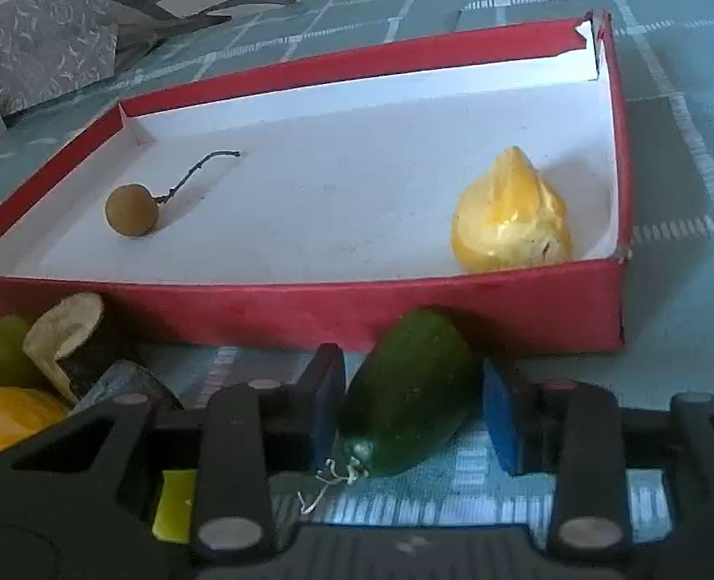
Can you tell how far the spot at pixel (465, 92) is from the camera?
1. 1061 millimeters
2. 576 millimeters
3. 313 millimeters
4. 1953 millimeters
3.
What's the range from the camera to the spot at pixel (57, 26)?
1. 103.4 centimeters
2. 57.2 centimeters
2.
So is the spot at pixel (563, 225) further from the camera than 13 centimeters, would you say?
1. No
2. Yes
2.
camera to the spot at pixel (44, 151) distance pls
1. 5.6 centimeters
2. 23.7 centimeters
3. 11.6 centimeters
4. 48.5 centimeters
4.
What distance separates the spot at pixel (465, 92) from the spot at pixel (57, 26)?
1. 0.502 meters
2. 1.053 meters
1.
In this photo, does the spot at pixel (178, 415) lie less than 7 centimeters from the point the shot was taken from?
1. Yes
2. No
2.
